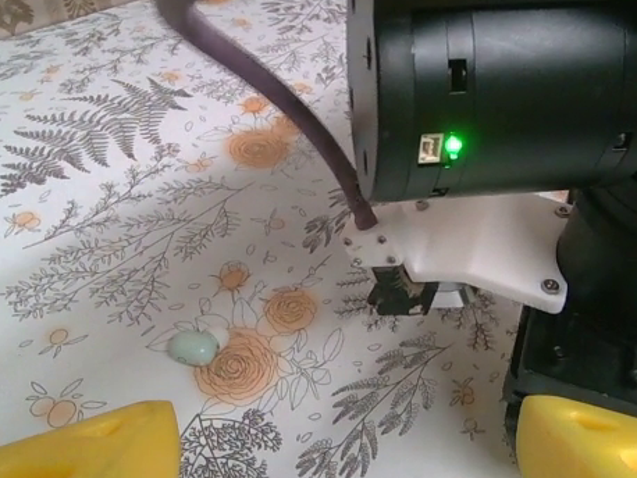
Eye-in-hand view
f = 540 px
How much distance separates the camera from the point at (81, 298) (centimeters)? Looks like 28.9cm.
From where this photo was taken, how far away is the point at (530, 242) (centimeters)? Close to 18.5cm.
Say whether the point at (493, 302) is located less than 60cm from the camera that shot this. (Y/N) Y
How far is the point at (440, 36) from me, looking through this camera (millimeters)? Maybe 97mm.
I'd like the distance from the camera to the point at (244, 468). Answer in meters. The point at (244, 468) sits about 0.231m away.
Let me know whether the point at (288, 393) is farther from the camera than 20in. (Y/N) N
